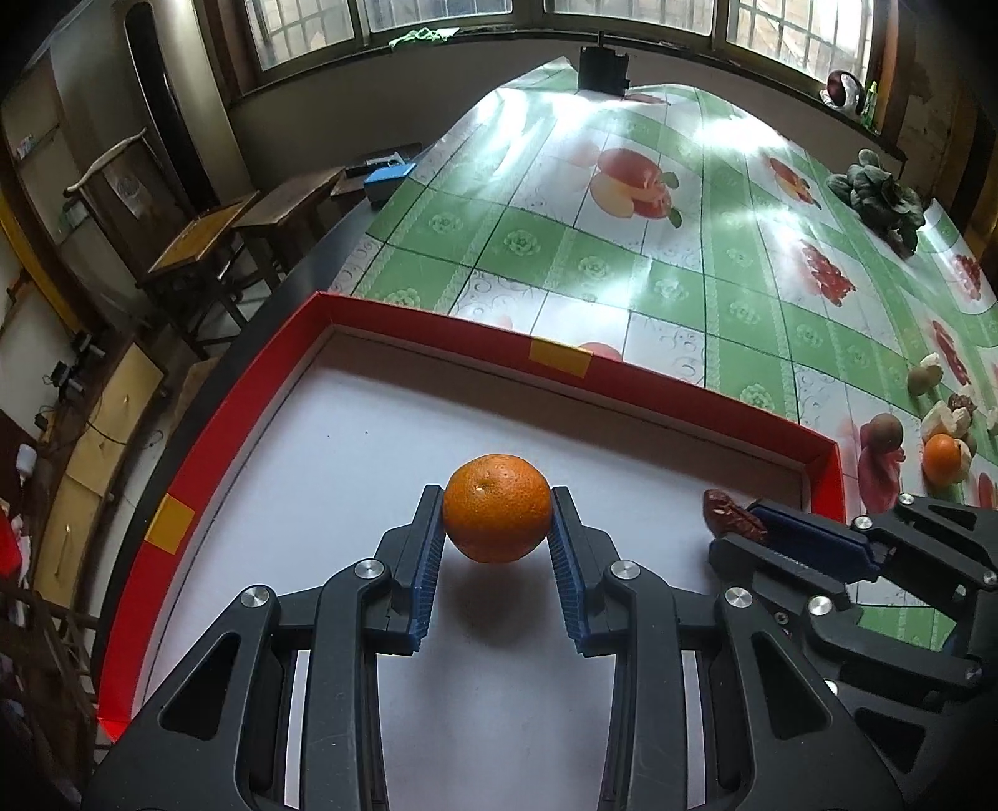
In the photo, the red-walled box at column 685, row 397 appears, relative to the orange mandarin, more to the right.
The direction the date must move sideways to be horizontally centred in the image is left.
